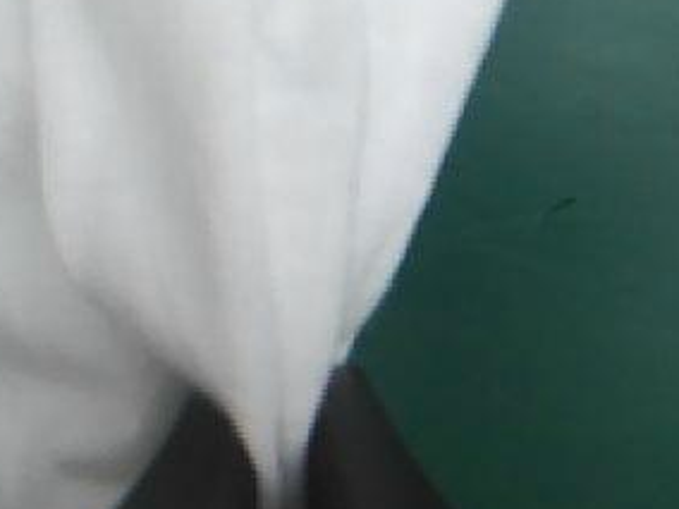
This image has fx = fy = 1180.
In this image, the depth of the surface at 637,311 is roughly 0.19 metres.
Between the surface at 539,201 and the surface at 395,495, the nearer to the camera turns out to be the surface at 395,495.
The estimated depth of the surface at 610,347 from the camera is 0.20 metres.
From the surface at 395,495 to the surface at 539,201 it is 0.10 metres.
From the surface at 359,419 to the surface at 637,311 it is 0.10 metres.
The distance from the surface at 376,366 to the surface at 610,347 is 0.04 metres.
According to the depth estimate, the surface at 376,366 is 0.20 metres from the camera.
